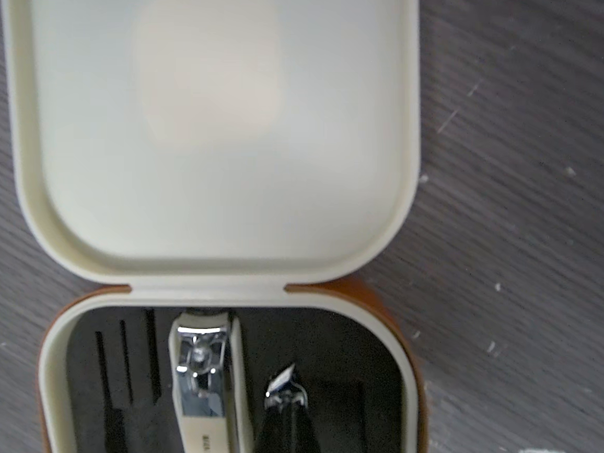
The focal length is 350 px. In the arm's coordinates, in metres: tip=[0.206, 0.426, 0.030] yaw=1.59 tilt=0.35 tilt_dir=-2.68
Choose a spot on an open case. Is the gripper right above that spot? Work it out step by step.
Open case: pixel (52, 394)
Where the gripper would land: (301, 404)
Error right in the picture ≈ -0.078 m
Error up in the picture ≈ -0.003 m
Picture right, in the arm's axes = (cos(yaw), sin(yaw)) = (cos(1.59), sin(1.59)) = (-0.019, 1.000)
Picture up, in the arm's axes = (-sin(yaw), cos(yaw)) = (-1.000, -0.019)
Move = error right × picture right + error up × picture up = -0.078 × (-0.019, 1.000) + (-0.003) × (-1.000, -0.019) = (0.004, -0.078) m
Target = tip + move = (0.206, 0.426) + (0.004, -0.078) = (0.210, 0.348) m
Length of the move = √(0.004² + (-0.078)²) = 0.078 m
Lined up (within 0.02 m)? 0.078 ≥ 0.02, so no
